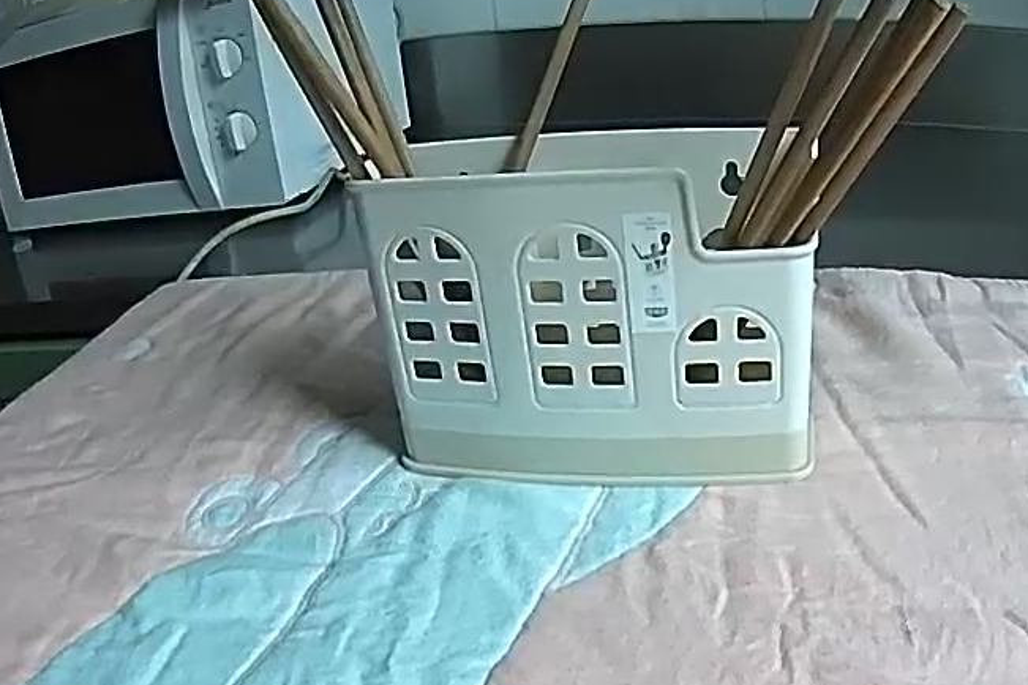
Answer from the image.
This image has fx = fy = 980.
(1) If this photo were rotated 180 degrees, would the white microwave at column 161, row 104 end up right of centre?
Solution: Yes
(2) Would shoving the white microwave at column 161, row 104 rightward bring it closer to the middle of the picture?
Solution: Yes
